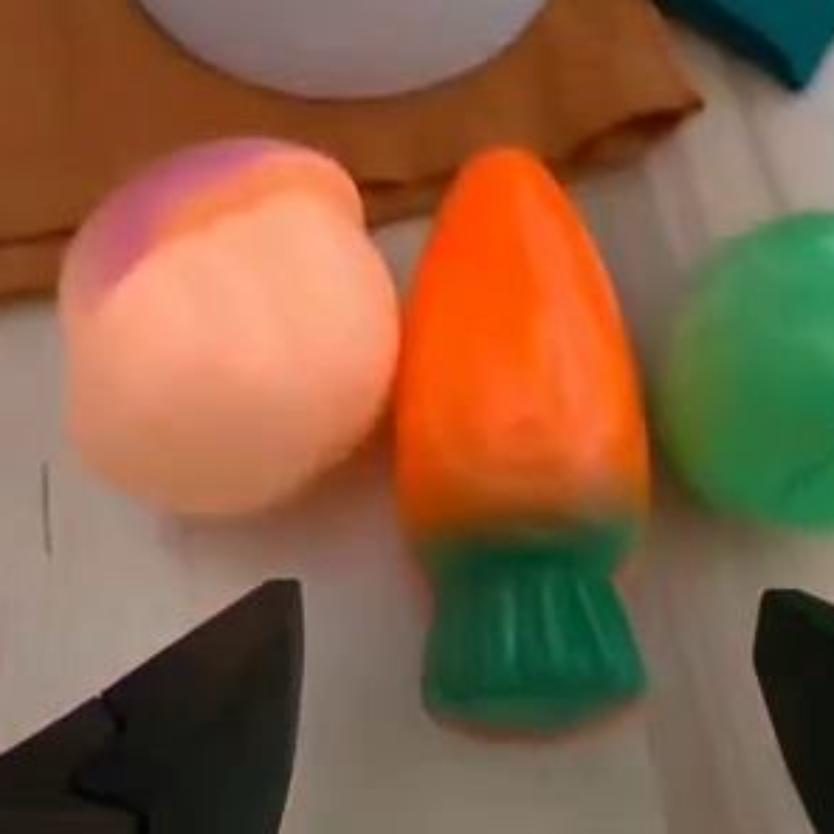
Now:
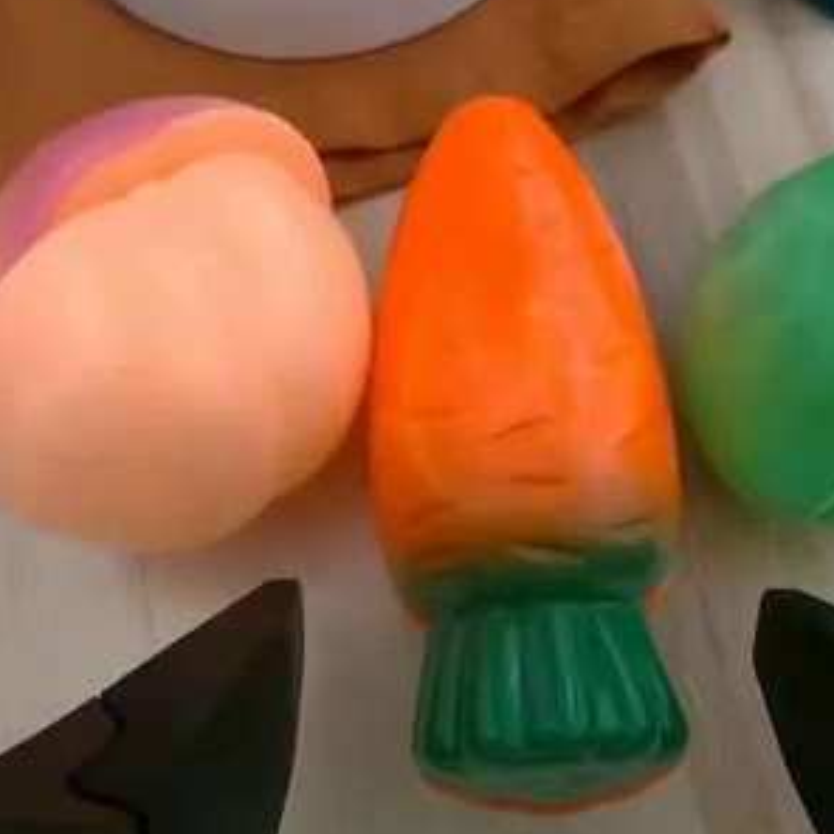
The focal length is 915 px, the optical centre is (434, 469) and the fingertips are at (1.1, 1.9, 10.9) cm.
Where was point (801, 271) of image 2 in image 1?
[755, 312]
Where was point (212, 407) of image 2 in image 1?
[277, 401]
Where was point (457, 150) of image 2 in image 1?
[476, 193]
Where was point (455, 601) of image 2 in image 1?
[462, 564]
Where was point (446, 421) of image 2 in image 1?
[462, 417]
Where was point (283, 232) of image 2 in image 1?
[333, 258]
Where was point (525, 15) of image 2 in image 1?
[528, 75]
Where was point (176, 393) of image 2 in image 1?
[249, 388]
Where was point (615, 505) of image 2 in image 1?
[597, 492]
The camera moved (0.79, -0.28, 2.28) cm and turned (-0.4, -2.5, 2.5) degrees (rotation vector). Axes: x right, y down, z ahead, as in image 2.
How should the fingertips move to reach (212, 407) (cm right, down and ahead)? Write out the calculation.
In image 1: (277, 401)
Lens distortion: small
Corrected for the turn = (277, 401) rotated by (0.4, 2.5, -2.5) degrees = (315, 401)
Shift in x = 315 − 212 = 103 px
Pixels from centre = 315 − 434 = -119 px
Depth = (focal length × move right − pixels from centre × move ahead) / shift = (915 × 0.79 − (-119) × 2.28) / 103 = (722.85 − (-271.32)) / 103 = 994.17 / 103 = 9.7 cm
Right of the camera = (x − centre x) × depth / focal length = (212 − 434) × 9.7 / 915 = -2.4 cm
Down from the camera = (y − centre y) × depth / focal length = (407 − 469) × 9.7 / 915 = -0.7 cm
From the fingertips = (right, down, depth) − fingertips = (-2.4, -0.7, 9.7) − (1.1, 1.9, 10.9) = (-3.5, -2.6, -1.2) cm
If I closed now, would that point be between the fingertips? no
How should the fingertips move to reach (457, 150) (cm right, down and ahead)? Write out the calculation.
In image 1: (476, 193)
Lens distortion: small
Corrected for the turn = (476, 193) rotated by (0.4, 2.5, -2.5) degrees = (504, 183)
Shift in x = 504 − 457 = 47 px
Pixels from centre = 504 − 434 = 70 px
Depth = (focal length × move right − pixels from centre × move ahead) / shift = (915 × 0.79 − 70 × 2.28) / 47 = (722.85 − 159.6) / 47 = 563.25 / 47 = 12.0 cm
Right of the camera = (x − centre x) × depth / focal length = (457 − 434) × 12.0 / 915 = 0.3 cm
Down from the camera = (y − centre y) × depth / focal length = (150 − 469) × 12.0 / 915 = -4.2 cm
From the fingertips = (right, down, depth) − fingertips = (0.3, -4.2, 12.0) − (1.1, 1.9, 10.9) = (-0.8, -6.1, 1.1) cm
If I closed now, would that point be between the fingertips? no
